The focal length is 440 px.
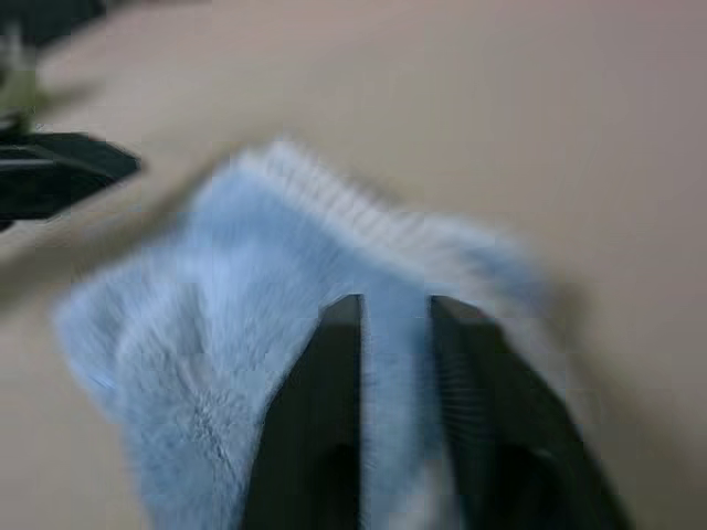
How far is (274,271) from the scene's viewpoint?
139 mm

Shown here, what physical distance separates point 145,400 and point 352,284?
0.065 meters

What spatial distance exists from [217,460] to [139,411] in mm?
31

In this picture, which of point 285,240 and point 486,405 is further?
point 285,240

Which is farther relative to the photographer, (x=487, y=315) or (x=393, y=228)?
(x=393, y=228)

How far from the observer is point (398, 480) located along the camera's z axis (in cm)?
8.5

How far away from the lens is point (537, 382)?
7.0cm

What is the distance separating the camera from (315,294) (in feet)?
0.418

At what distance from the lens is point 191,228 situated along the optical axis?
6.83 inches

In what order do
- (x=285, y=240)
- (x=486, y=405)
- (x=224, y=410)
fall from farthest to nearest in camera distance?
(x=285, y=240) > (x=224, y=410) > (x=486, y=405)

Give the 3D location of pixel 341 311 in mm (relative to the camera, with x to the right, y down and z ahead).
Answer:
(-1, 9, 84)

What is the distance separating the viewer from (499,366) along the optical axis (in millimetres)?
70

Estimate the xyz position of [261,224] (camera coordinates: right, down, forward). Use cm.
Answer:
(-3.1, -1.4, 15.8)

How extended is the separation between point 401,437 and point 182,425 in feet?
0.182

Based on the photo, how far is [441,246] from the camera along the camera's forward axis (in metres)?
0.127

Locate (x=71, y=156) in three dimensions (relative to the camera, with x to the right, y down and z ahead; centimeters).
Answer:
(-10.4, -4.1, 16.2)

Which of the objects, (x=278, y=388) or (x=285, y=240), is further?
(x=285, y=240)

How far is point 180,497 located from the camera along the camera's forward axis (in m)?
0.096

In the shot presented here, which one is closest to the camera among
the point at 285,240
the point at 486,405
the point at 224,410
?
the point at 486,405

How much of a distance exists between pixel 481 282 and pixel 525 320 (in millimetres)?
15

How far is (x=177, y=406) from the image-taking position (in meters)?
0.112

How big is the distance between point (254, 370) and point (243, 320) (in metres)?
0.021
